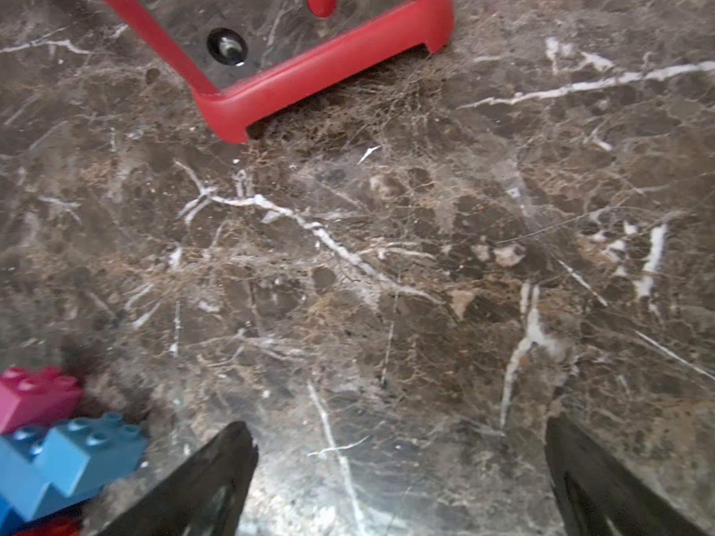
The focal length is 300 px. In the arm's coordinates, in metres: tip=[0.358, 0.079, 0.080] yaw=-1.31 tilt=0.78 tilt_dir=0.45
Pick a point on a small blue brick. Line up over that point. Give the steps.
Small blue brick: pixel (91, 454)
Where the gripper would land: (423, 406)
Offset right in the picture ≈ -0.174 m
Offset up in the picture ≈ -0.025 m
Picture right, in the arm's axes = (cos(yaw), sin(yaw)) = (cos(-1.31), sin(-1.31)) = (0.258, -0.966)
Picture up, in the arm's axes = (-sin(yaw), cos(yaw)) = (0.966, 0.258)
Move = offset right × picture right + offset up × picture up = -0.174 × (0.258, -0.966) + (-0.025) × (0.966, 0.258) = (-0.069, 0.162) m
Goal = tip + move = (0.358, 0.079) + (-0.069, 0.162) = (0.289, 0.241) m
Distance to move = √((-0.069)² + 0.162²) = 0.176 m
Lined up before moving (within 0.02 m)? 0.176 ≥ 0.02, so no
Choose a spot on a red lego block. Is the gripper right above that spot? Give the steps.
Red lego block: pixel (43, 393)
Where the gripper would land: (423, 406)
Offset right in the picture ≈ -0.234 m
Offset up in the picture ≈ 0.000 m
Picture right, in the arm's axes = (cos(yaw), sin(yaw)) = (cos(-1.31), sin(-1.31)) = (0.258, -0.966)
Picture up, in the arm's axes = (-sin(yaw), cos(yaw)) = (0.966, 0.258)
Move = offset right × picture right + offset up × picture up = -0.234 × (0.258, -0.966) + 0.000 × (0.966, 0.258) = (-0.060, 0.226) m
Goal = tip + move = (0.358, 0.079) + (-0.060, 0.226) = (0.298, 0.305) m
Distance to move = √((-0.060)² + 0.226²) = 0.234 m
Lined up (within 0.02 m)? 0.234 ≥ 0.02, so no
